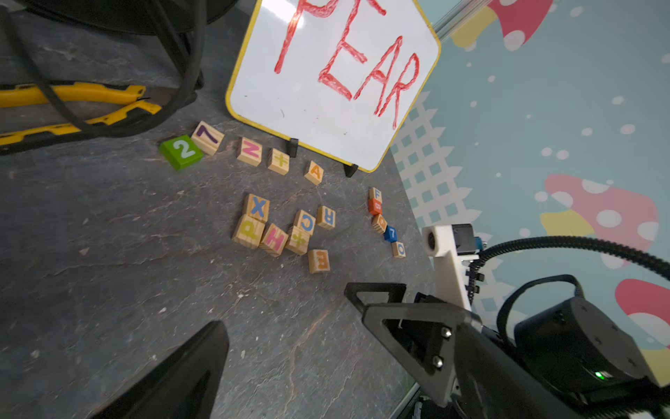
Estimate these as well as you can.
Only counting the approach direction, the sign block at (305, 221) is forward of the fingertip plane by 10 in.
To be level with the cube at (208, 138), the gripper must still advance 9 in.
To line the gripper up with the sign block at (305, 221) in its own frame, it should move 2 in left and 4 in down.
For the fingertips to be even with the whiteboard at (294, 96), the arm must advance 12 in.
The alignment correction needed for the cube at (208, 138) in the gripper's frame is 6 in left and 1 in up.
